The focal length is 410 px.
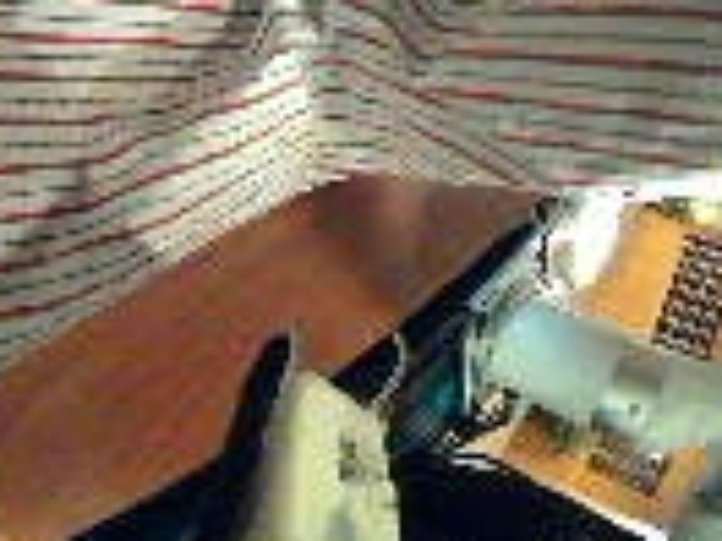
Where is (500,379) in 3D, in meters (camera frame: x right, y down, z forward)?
(0.129, 0.107, 0.389)

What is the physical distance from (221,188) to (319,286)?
50 mm

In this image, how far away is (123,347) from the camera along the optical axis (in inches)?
3.58

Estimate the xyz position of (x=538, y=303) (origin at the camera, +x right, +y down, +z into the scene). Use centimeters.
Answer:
(16.9, 3.7, 38.9)

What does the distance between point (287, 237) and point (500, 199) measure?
126 millimetres

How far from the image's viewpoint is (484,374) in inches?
15.75

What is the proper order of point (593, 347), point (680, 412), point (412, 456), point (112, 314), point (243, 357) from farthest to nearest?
1. point (412, 456)
2. point (593, 347)
3. point (680, 412)
4. point (243, 357)
5. point (112, 314)

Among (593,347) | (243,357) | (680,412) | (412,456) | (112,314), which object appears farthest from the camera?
(412,456)

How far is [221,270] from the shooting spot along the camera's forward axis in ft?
0.333

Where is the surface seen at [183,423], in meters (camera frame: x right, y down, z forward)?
(-0.050, 0.046, 0.114)

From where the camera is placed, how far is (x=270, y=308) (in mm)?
119

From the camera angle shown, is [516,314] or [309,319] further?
[516,314]

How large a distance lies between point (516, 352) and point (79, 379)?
34.9 cm

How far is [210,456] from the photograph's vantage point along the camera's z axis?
12.8 centimetres

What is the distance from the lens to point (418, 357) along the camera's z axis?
0.323m

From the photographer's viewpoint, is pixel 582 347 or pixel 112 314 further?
pixel 582 347

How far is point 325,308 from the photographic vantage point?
136 millimetres

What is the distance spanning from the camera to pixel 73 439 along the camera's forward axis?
91mm

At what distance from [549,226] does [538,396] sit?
577 millimetres

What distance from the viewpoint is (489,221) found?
0.197 meters

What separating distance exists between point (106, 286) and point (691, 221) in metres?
6.482

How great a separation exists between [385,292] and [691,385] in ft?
0.983

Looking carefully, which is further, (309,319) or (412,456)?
(412,456)
